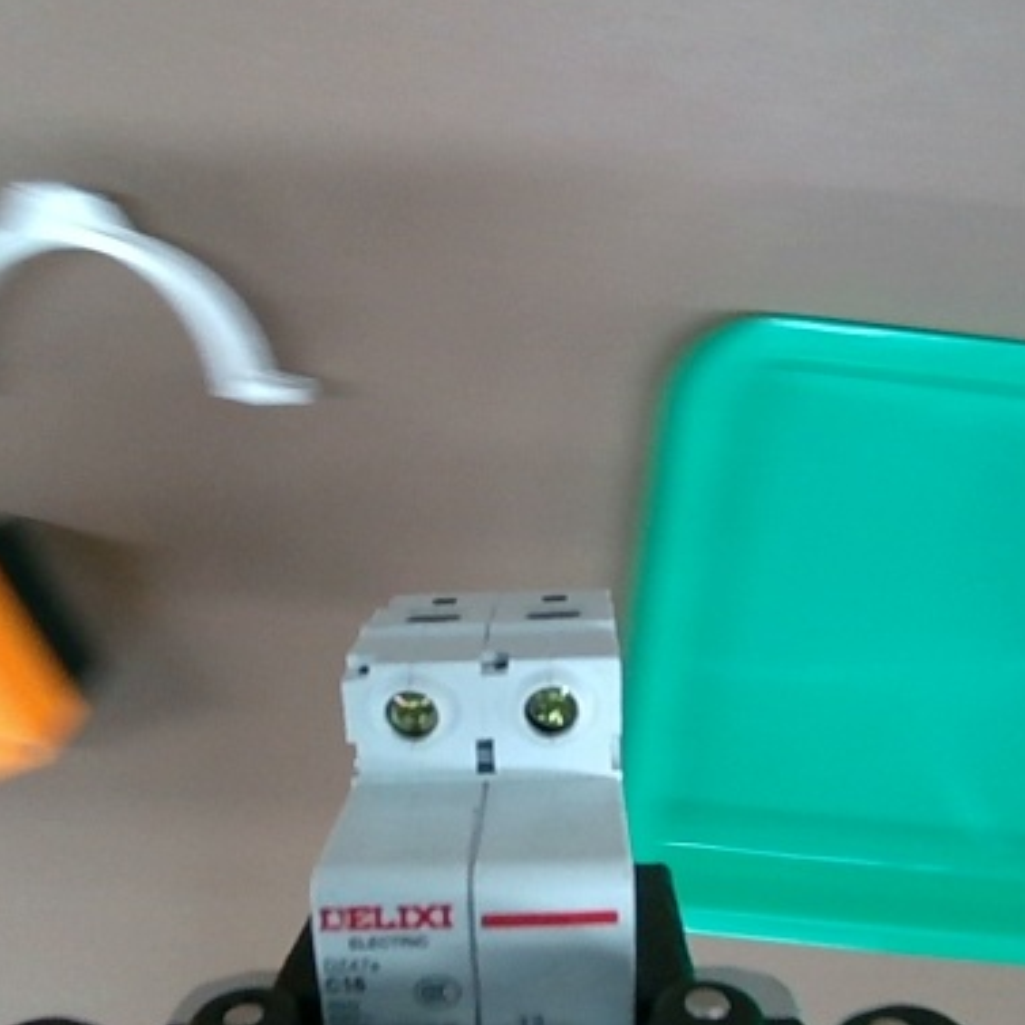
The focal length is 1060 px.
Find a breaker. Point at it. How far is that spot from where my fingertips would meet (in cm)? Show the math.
Where the fingertips would meet: at (499, 917), depth ≈ 16.4 cm
Breaker: at (474, 876), depth ≈ 11.9 cm
Forward = object depth - fingertip depth = 11.9 - 16.4 = -4.5 cm
Right of the fingertips ≈ 0.0 cm
Down from the fingertips ≈ -2.1 cm
Total distance = sqrt(forward^2 + right^2 + down^2) = sqrt((-4.5)^2 + 0.0^2 + (-2.1)^2) = 5.0 cm
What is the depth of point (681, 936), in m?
0.134
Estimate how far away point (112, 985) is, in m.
0.505
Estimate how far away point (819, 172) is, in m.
0.359
